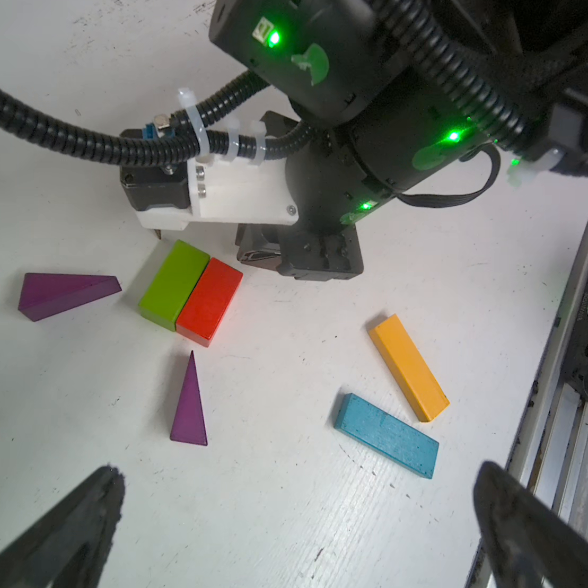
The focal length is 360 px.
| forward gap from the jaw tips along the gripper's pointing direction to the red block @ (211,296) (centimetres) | 19 |
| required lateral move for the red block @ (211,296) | left |
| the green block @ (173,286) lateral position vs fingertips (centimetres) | left 10 |
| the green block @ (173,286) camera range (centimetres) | 28 |
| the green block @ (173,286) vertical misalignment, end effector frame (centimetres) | down 4 |
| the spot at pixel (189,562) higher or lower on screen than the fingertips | lower |
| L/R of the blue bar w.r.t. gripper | right |
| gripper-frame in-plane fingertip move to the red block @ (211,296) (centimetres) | left 7; down 5 |
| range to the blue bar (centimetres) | 30 |
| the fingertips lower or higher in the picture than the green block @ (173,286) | lower |
